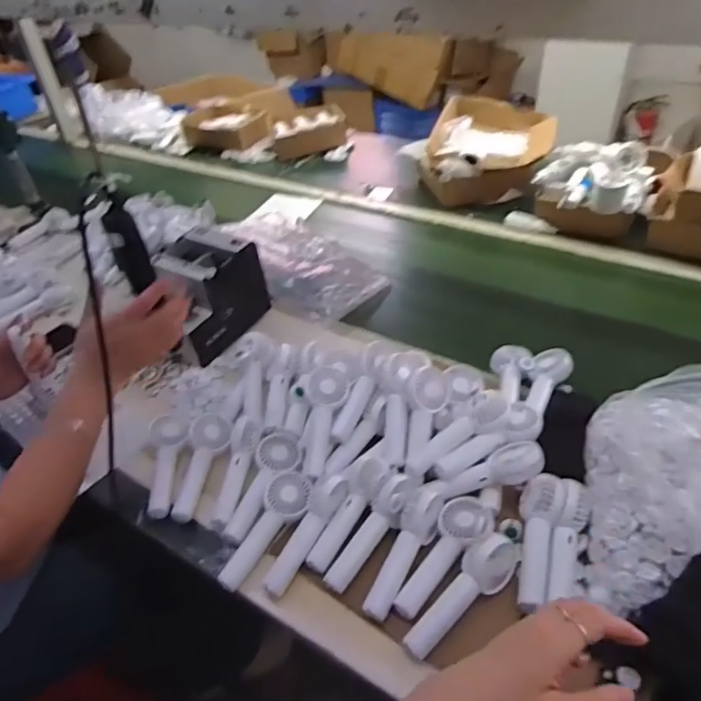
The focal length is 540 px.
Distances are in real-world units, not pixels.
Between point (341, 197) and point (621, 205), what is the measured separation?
0.613 meters

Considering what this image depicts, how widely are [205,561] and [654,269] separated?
93.3cm

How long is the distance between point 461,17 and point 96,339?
1.697ft

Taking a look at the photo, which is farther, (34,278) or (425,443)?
(34,278)

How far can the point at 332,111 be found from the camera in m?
1.567

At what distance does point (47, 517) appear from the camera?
0.592m

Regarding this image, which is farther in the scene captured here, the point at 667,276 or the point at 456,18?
the point at 667,276

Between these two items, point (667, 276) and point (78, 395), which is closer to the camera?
point (78, 395)

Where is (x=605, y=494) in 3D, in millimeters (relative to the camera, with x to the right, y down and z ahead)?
(264, 149, 560)

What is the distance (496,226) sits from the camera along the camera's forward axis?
3.682ft

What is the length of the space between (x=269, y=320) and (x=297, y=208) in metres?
0.485

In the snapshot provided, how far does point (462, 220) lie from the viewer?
1.159 meters

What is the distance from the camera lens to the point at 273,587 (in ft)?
1.852

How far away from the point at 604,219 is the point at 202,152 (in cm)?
112.4

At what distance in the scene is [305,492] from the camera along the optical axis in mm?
639

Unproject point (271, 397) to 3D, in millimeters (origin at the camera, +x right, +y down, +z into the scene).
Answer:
(-108, 64, 742)

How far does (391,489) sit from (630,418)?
10.38 inches

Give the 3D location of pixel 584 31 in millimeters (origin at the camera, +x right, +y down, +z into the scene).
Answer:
(224, -305, 517)

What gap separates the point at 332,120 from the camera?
1.535m

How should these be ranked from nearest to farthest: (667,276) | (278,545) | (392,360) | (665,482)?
1. (665,482)
2. (278,545)
3. (392,360)
4. (667,276)

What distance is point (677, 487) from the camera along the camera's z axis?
537 mm

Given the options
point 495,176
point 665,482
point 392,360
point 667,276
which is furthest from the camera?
point 495,176

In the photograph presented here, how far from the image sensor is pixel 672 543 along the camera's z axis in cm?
51.0
